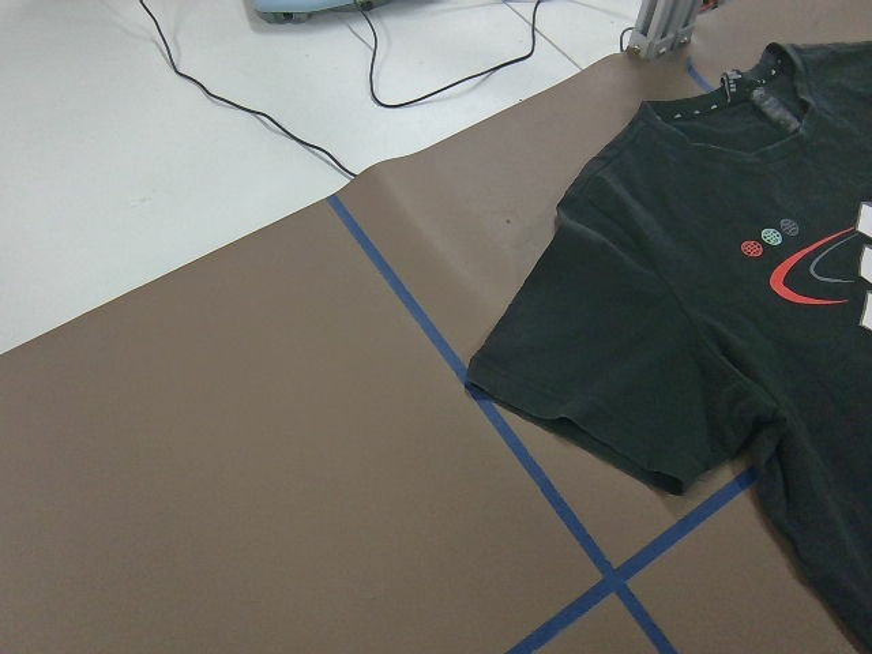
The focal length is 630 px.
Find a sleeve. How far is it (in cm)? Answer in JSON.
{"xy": [594, 353], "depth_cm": 50.5}
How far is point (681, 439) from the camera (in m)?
0.468
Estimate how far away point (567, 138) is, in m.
0.624
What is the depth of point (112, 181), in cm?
73.4
